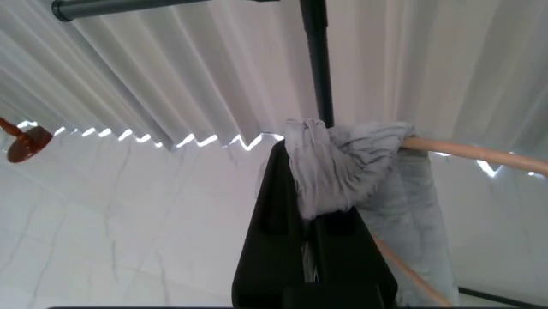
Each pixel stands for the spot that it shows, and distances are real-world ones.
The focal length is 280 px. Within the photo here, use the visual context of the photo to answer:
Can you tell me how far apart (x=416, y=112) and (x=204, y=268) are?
1175mm

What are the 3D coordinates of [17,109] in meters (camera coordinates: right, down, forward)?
(-2.053, -0.369, 2.182)

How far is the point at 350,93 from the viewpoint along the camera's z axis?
47.72 inches

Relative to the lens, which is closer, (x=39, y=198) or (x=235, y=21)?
(x=235, y=21)

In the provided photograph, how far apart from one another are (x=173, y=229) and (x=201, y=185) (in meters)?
0.27

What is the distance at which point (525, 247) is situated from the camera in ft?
3.32

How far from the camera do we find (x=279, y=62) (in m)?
1.13

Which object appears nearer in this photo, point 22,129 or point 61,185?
point 61,185

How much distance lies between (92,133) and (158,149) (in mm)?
720

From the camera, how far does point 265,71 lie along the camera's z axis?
49.04 inches

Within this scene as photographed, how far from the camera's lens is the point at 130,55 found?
4.520 feet

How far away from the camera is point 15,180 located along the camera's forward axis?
2.02 meters

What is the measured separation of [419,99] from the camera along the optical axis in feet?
3.72

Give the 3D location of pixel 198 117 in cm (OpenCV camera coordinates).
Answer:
(-43.7, -22.2, 159.6)

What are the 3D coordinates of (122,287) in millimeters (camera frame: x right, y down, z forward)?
(-727, 627, 1309)

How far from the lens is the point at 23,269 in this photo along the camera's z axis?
150.9 cm

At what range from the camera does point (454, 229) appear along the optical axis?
3.639ft

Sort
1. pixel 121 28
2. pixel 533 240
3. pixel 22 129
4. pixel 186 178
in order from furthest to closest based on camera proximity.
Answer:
1. pixel 22 129
2. pixel 186 178
3. pixel 121 28
4. pixel 533 240

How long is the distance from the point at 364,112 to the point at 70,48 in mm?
1474

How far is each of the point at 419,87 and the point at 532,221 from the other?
2.174ft

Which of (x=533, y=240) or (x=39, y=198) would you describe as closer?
(x=533, y=240)

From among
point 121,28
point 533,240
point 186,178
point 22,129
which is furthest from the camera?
point 22,129

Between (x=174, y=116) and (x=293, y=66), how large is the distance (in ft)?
2.89
